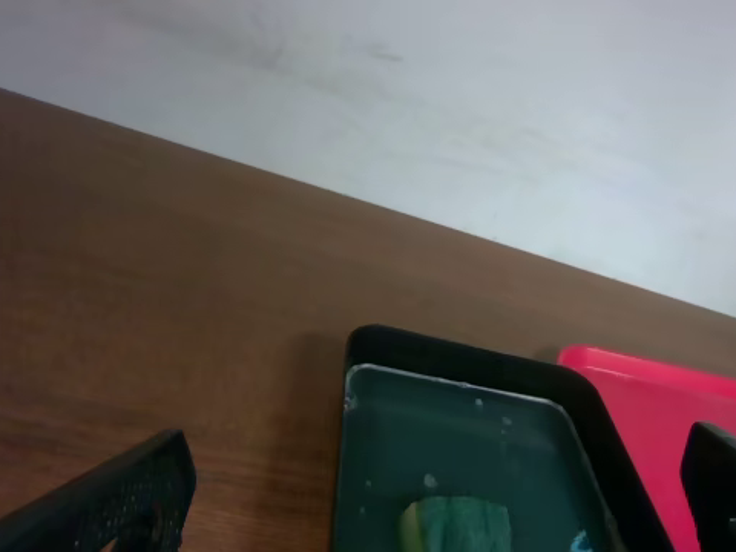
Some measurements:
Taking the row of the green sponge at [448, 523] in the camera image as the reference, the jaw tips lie above it.
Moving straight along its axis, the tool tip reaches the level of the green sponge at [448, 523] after 3.9 inches.
